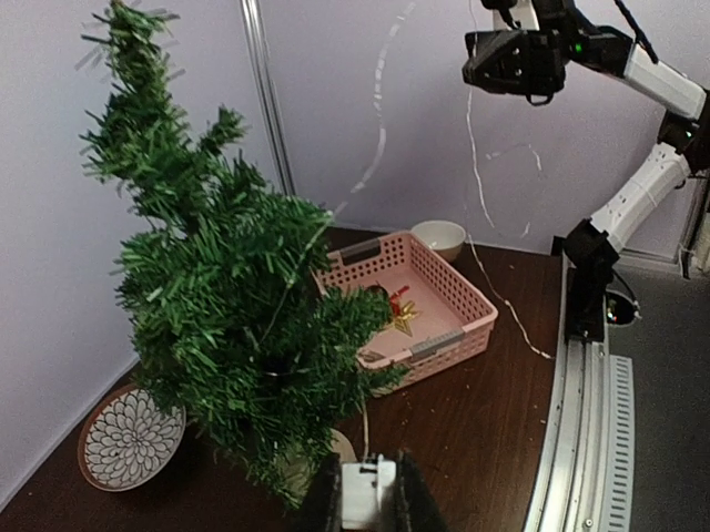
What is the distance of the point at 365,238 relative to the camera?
2.925 ft

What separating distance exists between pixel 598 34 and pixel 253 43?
2.586ft

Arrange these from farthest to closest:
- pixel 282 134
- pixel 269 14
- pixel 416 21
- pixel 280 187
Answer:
pixel 280 187 > pixel 282 134 > pixel 269 14 > pixel 416 21

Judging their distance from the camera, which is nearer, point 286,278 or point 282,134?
point 286,278

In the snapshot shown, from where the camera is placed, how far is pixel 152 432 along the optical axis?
0.481 meters

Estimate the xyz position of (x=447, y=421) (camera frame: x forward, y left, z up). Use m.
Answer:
(0.462, -0.111, -0.192)

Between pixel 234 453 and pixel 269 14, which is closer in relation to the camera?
pixel 234 453

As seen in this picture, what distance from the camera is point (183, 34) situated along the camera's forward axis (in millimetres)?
613

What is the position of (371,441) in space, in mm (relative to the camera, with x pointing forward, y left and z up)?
(455, -9, -215)

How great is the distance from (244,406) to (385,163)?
0.757m

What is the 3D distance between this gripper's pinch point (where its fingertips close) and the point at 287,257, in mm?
142

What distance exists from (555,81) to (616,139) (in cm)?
43.3

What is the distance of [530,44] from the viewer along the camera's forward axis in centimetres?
28.5

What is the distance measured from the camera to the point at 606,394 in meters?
0.439

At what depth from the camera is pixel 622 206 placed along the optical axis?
18.82 inches

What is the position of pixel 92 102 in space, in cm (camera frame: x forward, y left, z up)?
(48.9, 48.1, 31.0)

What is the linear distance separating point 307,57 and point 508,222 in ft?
2.012

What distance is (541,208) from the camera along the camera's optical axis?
74.8 cm

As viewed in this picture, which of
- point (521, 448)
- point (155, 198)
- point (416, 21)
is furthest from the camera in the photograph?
point (416, 21)

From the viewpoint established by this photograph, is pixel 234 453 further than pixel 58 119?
No

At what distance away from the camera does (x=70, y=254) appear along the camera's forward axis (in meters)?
0.511

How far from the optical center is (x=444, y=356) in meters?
0.509

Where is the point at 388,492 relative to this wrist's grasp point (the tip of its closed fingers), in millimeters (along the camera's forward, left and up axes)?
(-21, -4, 6)

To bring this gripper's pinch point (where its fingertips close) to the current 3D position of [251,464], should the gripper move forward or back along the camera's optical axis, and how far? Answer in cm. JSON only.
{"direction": "forward", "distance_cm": 11.2}

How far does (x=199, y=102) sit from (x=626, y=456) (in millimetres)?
988

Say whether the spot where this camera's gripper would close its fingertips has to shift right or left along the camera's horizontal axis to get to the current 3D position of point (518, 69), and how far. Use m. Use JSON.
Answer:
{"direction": "right", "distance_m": 0.146}

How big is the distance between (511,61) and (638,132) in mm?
484
